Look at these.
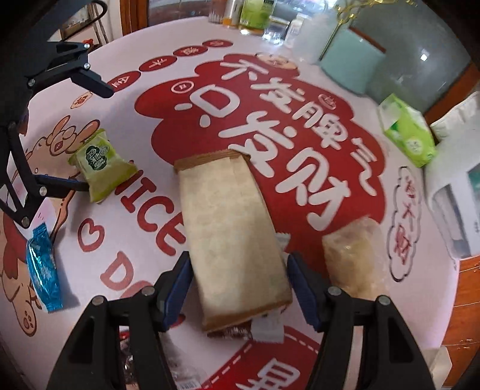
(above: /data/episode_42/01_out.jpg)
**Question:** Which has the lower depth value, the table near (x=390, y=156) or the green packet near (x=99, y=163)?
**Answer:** The green packet.

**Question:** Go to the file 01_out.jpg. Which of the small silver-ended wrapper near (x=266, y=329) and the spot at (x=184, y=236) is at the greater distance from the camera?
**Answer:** The spot at (x=184, y=236).

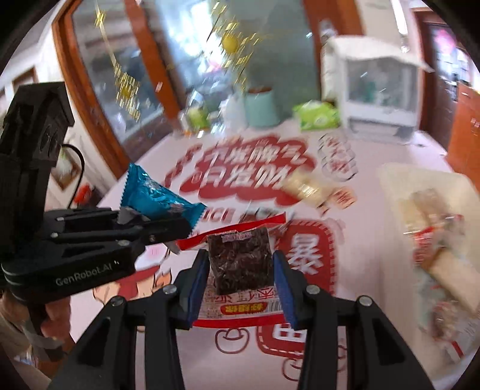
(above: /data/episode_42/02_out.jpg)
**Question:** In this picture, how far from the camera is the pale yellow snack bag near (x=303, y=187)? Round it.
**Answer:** ~29 centimeters.

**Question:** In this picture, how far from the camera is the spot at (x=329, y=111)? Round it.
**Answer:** ~44 centimeters.

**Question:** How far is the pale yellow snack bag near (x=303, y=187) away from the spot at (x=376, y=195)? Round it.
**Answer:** ~15 centimeters.

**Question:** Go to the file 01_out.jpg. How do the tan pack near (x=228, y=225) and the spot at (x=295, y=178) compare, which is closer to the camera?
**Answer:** The tan pack near (x=228, y=225).

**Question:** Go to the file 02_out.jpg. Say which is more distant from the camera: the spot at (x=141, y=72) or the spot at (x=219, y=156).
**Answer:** The spot at (x=141, y=72).

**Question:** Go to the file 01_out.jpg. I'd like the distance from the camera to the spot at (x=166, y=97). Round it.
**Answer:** ~17 centimeters.

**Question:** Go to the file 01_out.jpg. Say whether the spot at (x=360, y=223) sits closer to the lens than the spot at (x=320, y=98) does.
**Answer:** Yes.

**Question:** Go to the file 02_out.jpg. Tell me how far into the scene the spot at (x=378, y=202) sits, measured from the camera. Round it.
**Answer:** ~26 centimeters.

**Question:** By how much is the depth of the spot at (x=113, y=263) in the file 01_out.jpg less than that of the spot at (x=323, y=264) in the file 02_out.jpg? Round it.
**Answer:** 11 centimeters.

